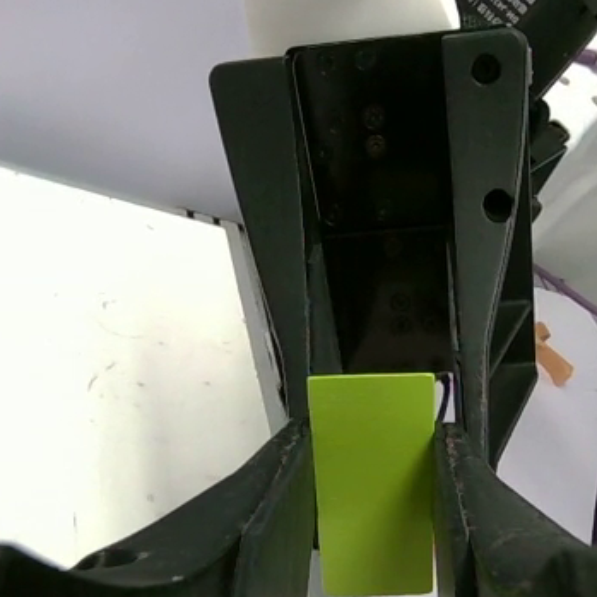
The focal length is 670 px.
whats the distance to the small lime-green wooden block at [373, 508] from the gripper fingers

Approx. 1.7 cm

